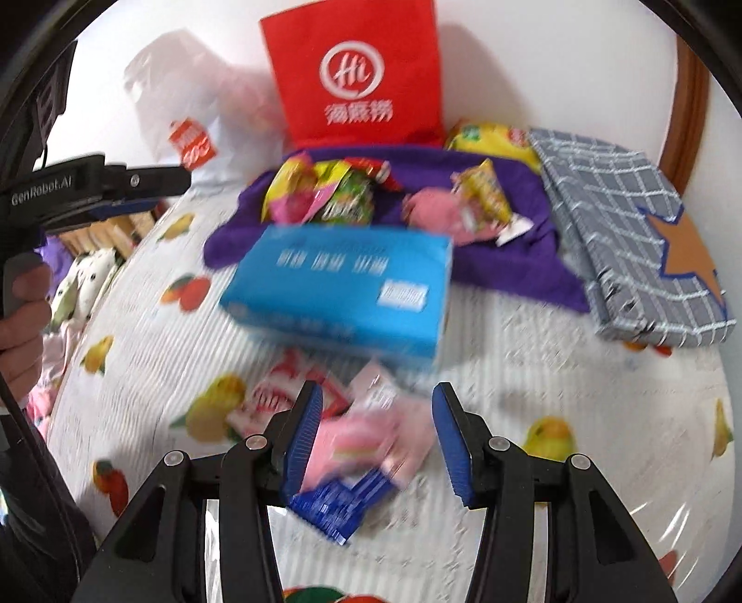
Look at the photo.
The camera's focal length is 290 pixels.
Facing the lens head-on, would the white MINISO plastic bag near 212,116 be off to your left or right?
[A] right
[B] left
A
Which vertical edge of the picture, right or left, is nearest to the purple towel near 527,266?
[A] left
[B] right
B
